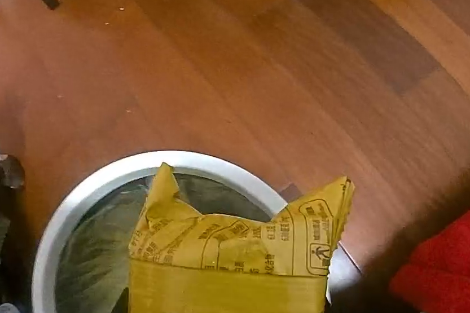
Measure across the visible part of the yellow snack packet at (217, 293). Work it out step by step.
True span ≈ 5.7 cm
Endpoints: (128, 283), (324, 306)
Span in the image = sqrt((324 - 128)^2 + (306 - 283)^2) = 197 px
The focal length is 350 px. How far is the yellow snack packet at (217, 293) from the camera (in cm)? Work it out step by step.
Depth = focal length * true span / span in the image = 350 * 5.7 / 197 = 10.1 cm
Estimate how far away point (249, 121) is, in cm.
56.1
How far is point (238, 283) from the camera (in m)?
0.09
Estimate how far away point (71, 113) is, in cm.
63.4
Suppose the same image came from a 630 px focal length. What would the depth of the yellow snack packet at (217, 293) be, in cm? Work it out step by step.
Depth = focal length * true span / span in the image = 630 * 5.7 / 197 = 18.2 cm
